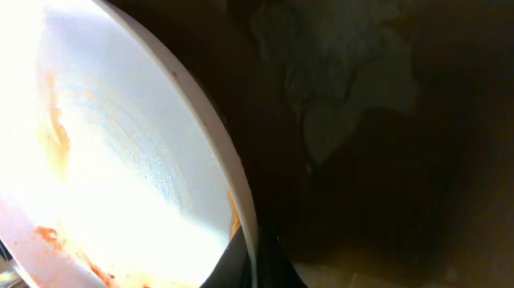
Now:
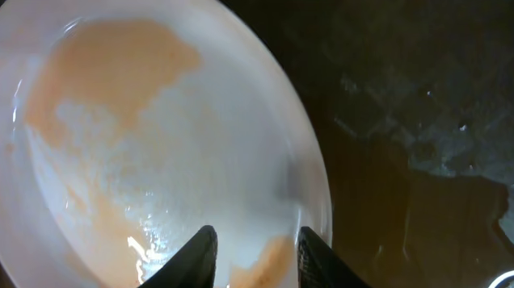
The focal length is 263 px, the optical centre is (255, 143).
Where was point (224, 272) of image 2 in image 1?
[216, 162]
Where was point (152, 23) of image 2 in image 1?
out of view
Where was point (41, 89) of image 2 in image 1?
out of view
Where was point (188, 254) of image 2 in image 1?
on the gripper
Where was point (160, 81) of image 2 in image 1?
out of view
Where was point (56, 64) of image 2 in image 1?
out of view
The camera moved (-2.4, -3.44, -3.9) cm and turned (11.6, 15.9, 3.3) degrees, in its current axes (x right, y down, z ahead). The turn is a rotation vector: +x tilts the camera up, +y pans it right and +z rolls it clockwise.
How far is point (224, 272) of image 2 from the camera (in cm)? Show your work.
In image 1: (216, 162)
Lens distortion: small
Corrected for the turn = (216, 162) rotated by (-11.6, -15.9, -3.3) degrees = (136, 226)
Disparity in x = 136 - 224 = -88 px
Pixels from centre = 136 - 255 = -119 px
Depth = (focal length * move right - pixels from centre * move ahead) / disparity = (263 * (-2.4) - (-119) * (-3.9)) / (-88) = (-631.2 - 464.1) / (-88) = -1095.3 / (-88) = 12.4 cm
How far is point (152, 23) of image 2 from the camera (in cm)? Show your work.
In image 1: out of view, so can't triangulate
Depth ≈ 11.4 cm
